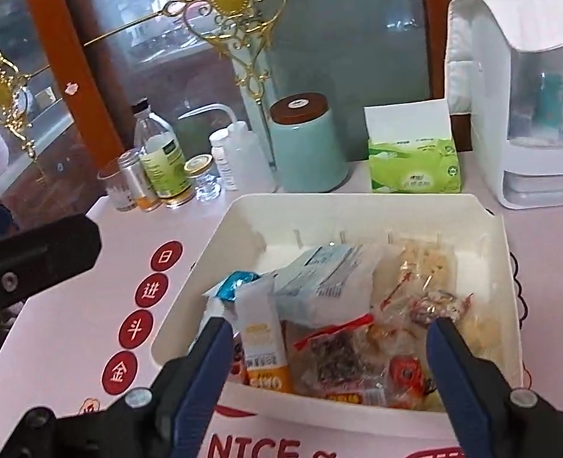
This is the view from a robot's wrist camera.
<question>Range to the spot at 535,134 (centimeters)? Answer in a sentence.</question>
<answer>The spot at 535,134 appears at a camera distance of 36.1 cm.</answer>
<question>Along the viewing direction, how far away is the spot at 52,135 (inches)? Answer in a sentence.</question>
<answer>The camera is separated from the spot at 52,135 by 57.2 in.</answer>
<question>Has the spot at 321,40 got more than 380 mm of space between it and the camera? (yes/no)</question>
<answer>Yes</answer>
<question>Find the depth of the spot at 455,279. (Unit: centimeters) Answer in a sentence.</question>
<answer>Seen from the camera, the spot at 455,279 lies at a depth of 38.1 cm.</answer>
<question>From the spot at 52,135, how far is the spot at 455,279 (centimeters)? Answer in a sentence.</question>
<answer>Going straight from the spot at 52,135 to the spot at 455,279 covers 172.3 cm.</answer>
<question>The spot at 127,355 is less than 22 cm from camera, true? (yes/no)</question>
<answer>No</answer>
